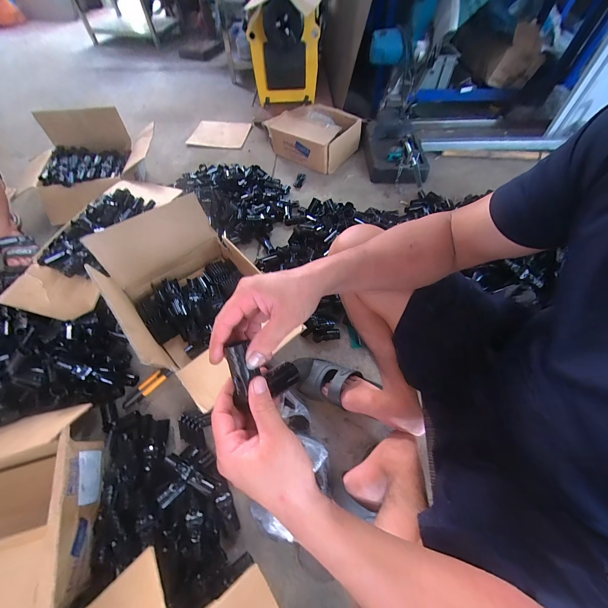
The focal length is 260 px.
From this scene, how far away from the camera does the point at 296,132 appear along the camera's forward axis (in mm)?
1213

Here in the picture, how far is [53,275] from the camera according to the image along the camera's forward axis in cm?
81.2

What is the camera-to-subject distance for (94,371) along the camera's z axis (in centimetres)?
69.6

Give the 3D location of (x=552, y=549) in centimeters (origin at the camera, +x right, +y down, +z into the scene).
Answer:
(28.0, 27.7, 29.9)

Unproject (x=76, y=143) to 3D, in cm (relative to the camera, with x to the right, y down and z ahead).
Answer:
(-114.0, -80.6, 132.8)

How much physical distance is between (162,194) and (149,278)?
50.8 centimetres

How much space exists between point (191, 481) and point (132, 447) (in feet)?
0.528

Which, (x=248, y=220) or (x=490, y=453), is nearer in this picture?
(x=490, y=453)

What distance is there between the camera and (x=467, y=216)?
0.352 m

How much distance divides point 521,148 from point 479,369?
5.483ft

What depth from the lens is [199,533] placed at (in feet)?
1.782

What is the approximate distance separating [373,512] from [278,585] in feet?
0.794

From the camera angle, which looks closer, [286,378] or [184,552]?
[286,378]

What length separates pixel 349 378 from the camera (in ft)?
2.321

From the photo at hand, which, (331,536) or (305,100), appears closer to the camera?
(331,536)

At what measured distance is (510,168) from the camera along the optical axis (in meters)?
1.366

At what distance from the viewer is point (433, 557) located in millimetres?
252

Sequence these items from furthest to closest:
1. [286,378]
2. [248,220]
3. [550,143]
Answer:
[550,143], [248,220], [286,378]

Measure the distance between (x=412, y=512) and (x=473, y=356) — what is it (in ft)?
0.847

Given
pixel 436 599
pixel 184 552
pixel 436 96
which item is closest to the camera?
pixel 436 599

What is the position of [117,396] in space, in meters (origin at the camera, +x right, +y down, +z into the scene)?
(-0.504, 0.249, 0.714)

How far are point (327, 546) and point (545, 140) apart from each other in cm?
209.8

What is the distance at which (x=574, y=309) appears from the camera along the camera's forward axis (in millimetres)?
247
